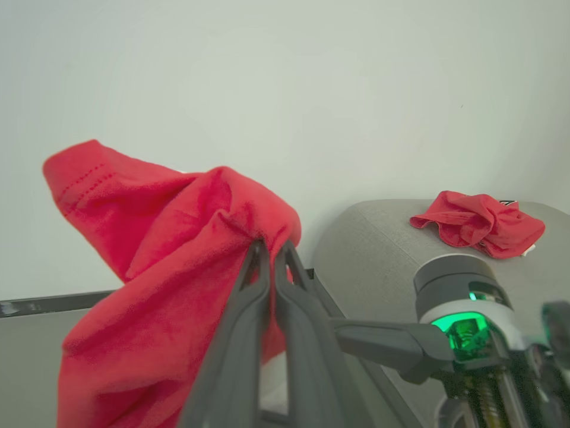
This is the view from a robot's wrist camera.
### Which is farther from the spot the photo was taken from, the spot at (392,352) or the spot at (117,83)?
the spot at (117,83)

### Which is farther from the spot the photo was taken from, the spot at (364,186) or the spot at (403,100)?
the spot at (364,186)

### Which is farther from the spot the photo was taken from, the spot at (351,195) or the spot at (445,339)?
the spot at (351,195)

### I need to know if the spot at (531,399) is closer than 6 centimetres to the camera.
no

### What distance separates the spot at (403,100) from the spot at (364,186)?
about 22.9 centimetres

### What's the as-the-crow-flies distance from the spot at (445,339) to the spot at (392,352)?
about 2.4 centimetres

### How far do you reckon the spot at (351,195) is from the spot at (117,83)?
about 58.1 centimetres

